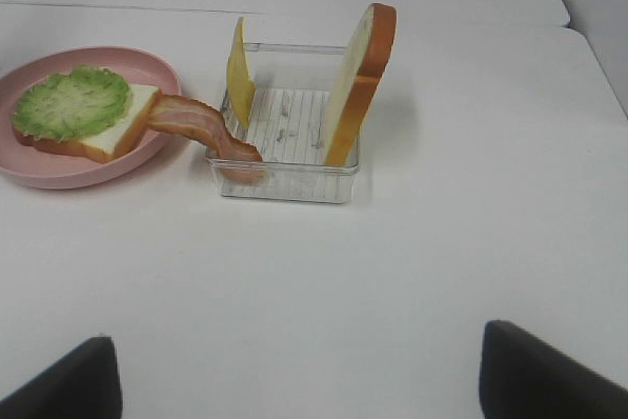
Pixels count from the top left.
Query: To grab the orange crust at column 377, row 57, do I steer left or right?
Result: right
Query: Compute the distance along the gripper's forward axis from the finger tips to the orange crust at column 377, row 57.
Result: about 32.2cm
